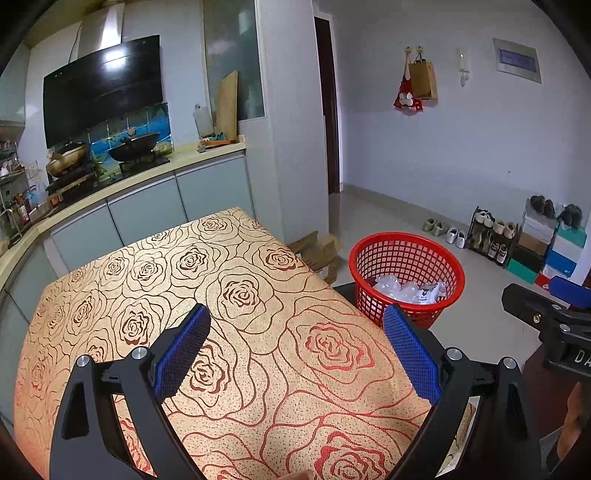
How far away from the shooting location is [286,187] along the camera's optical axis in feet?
3.397

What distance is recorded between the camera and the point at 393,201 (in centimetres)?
207.0

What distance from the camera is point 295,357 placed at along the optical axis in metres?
0.222

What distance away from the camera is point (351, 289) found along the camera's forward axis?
54.4 centimetres

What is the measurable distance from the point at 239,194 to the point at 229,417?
114.3cm

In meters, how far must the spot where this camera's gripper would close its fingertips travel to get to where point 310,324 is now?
0.143

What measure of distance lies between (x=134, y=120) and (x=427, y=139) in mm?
2215

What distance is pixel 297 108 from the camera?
2.907 feet

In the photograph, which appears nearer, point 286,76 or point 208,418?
point 208,418

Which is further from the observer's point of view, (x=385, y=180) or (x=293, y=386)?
(x=385, y=180)

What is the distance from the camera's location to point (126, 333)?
24.6cm

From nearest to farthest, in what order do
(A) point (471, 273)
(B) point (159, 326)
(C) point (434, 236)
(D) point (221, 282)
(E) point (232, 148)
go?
(B) point (159, 326) → (D) point (221, 282) → (E) point (232, 148) → (A) point (471, 273) → (C) point (434, 236)

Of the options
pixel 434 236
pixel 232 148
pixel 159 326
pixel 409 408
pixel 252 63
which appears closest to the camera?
pixel 409 408

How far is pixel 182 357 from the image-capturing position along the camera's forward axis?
74 mm

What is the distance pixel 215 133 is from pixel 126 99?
677mm

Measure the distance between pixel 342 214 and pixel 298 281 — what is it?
1782 millimetres

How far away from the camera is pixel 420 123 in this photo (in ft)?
4.936

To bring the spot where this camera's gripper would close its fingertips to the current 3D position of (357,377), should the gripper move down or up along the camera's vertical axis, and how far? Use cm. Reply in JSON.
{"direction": "down", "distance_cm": 9.8}

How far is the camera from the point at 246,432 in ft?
0.495

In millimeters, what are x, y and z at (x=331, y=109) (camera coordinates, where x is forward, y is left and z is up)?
(2031, -378, 1397)

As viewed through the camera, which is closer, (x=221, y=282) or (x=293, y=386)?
(x=293, y=386)

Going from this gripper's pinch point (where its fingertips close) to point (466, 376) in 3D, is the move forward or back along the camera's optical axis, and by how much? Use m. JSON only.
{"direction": "back", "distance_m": 0.080}

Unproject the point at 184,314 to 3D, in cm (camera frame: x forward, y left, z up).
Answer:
(28.1, 15.4, -9.7)

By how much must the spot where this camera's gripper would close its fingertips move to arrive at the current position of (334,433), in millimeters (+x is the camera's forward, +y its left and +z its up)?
(17, -34, -130)

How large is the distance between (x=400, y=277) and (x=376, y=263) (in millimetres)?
72

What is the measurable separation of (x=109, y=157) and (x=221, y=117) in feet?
2.639

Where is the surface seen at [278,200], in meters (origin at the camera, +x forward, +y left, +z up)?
(1.053, 0.077, 0.211)
